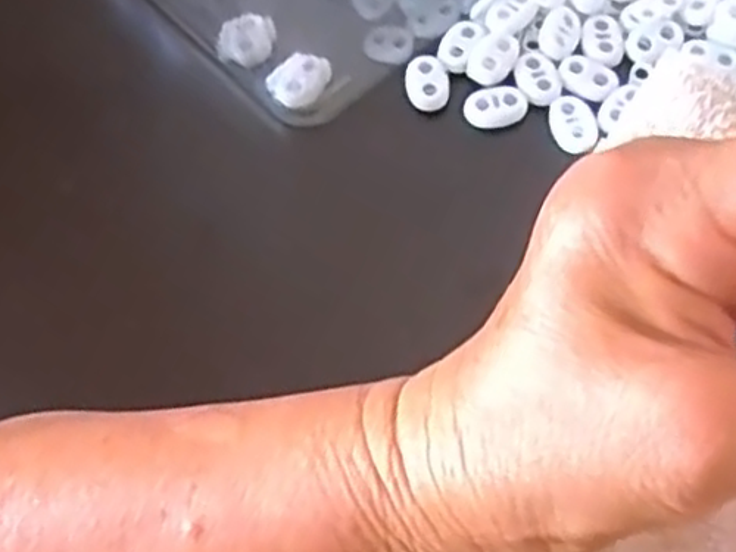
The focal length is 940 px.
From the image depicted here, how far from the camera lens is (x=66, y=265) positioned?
0.53 meters

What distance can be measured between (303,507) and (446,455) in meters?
0.04

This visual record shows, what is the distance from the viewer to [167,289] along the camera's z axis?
1.845 feet

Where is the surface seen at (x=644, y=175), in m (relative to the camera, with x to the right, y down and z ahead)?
(0.050, -0.018, 0.170)

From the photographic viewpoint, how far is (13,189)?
1.646ft

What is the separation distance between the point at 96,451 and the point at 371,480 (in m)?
0.07

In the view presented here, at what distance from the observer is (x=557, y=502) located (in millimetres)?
185

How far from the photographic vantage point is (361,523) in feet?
0.68

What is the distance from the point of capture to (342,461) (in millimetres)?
210

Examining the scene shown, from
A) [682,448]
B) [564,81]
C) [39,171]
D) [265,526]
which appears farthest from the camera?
[39,171]

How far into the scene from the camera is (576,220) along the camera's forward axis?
17.2cm

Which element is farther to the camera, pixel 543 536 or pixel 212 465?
pixel 212 465

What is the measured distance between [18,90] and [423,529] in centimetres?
36.9

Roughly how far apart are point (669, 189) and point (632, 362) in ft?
0.10

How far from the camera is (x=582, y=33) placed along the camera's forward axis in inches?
13.64

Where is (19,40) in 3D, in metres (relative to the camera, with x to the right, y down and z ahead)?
(-0.175, -0.119, 0.477)

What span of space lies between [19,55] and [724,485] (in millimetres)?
418

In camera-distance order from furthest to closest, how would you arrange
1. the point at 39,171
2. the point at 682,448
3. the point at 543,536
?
the point at 39,171, the point at 543,536, the point at 682,448

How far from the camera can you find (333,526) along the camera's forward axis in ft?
0.69

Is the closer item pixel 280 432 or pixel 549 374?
pixel 549 374

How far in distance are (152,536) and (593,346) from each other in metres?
0.11

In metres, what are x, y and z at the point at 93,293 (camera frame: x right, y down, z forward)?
(-0.157, 0.010, 0.542)

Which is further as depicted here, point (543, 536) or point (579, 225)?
point (543, 536)
